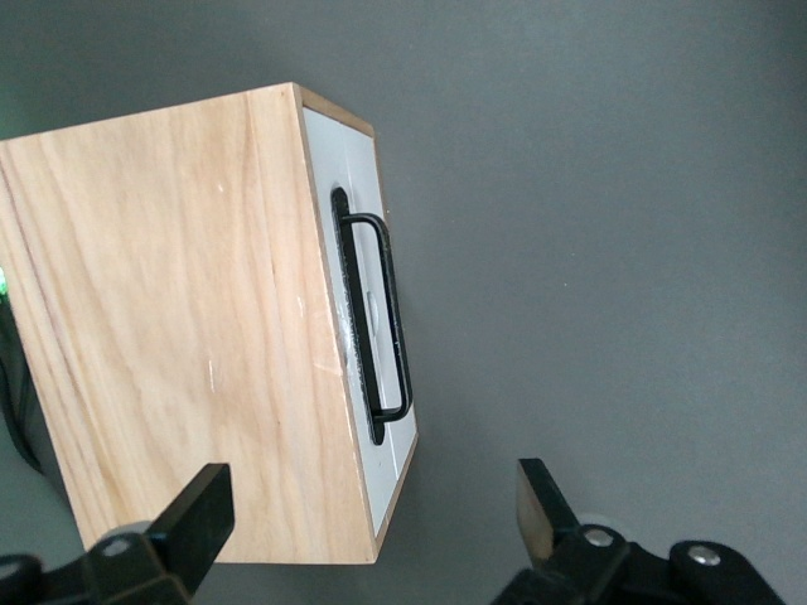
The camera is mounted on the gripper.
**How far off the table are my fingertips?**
approx. 0.376 metres

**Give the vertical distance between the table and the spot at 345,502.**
approx. 0.213 metres

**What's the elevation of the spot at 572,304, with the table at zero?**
approx. 0.000 metres

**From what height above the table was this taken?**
approx. 0.519 metres

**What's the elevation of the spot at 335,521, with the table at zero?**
approx. 0.212 metres

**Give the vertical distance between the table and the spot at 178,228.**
approx. 0.215 metres

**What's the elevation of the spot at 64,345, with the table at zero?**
approx. 0.216 metres

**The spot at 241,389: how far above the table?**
approx. 0.214 metres

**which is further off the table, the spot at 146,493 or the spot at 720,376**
the spot at 146,493

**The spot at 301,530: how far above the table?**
approx. 0.212 metres

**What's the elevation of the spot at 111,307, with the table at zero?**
approx. 0.216 metres

